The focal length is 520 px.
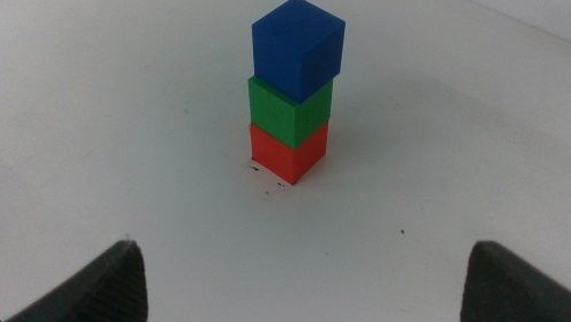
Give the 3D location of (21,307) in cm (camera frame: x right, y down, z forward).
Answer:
(-19.7, 10.9, 38.9)

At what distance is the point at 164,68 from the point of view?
0.56 meters

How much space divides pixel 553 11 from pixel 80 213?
53.5 cm

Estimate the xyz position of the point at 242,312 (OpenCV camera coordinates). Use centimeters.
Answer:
(-3.3, 11.3, 39.6)

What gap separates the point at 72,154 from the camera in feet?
1.58

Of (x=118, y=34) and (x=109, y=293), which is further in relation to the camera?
(x=118, y=34)

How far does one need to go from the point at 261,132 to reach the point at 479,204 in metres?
0.20

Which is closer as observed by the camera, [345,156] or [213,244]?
[213,244]

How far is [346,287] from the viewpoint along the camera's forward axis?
41.2 cm

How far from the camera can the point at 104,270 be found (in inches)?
3.93

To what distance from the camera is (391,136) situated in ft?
1.69

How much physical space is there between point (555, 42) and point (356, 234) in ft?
1.21

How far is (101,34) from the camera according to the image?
59.2cm

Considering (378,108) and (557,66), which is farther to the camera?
(557,66)

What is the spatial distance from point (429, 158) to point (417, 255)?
0.11 meters

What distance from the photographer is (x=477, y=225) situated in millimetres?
454

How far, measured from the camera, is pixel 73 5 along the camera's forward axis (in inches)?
24.52
